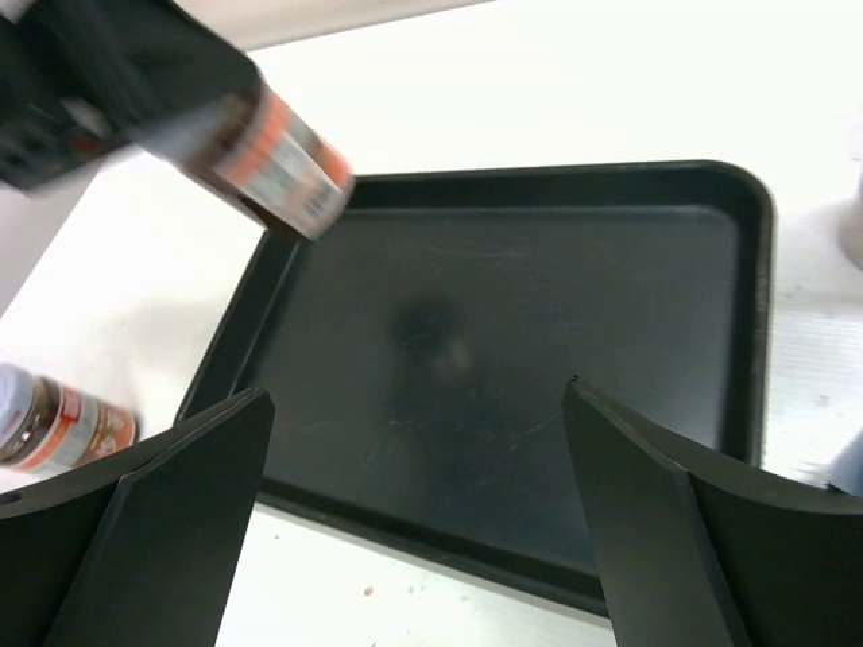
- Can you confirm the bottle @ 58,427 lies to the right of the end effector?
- No
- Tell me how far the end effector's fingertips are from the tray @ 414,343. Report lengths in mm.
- 193 mm
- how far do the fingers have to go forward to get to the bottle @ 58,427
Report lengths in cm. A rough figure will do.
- 9 cm
